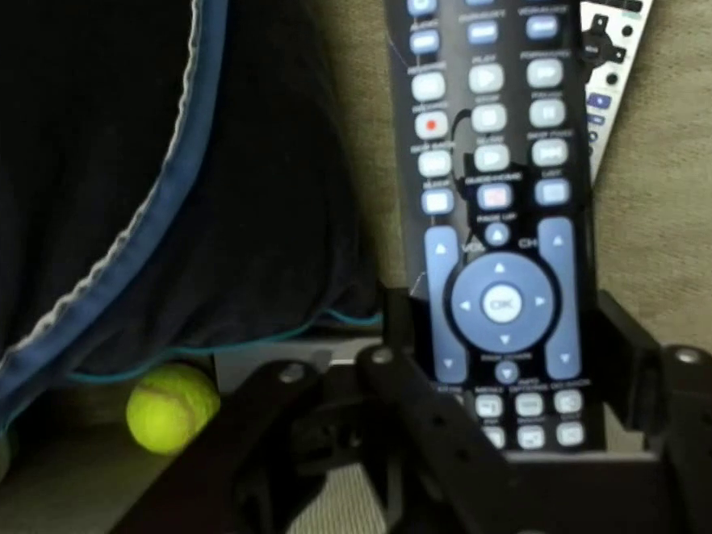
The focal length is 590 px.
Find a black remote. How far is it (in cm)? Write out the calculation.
Location: (483, 18)
Opposite edges: (403, 207), (590, 195)
Apparent size = √((590 - 403)² + (207 - 195)²) = 187 px
Actual size ≈ 4.6 cm
Depth = focal length · actual size / apparent size = 590 · 4.6 / 187 = 14.5 cm
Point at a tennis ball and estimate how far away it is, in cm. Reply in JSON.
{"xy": [174, 399], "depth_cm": 41.0}
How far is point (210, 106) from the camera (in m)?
0.257
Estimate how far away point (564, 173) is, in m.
0.144
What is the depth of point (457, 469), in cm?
8.5
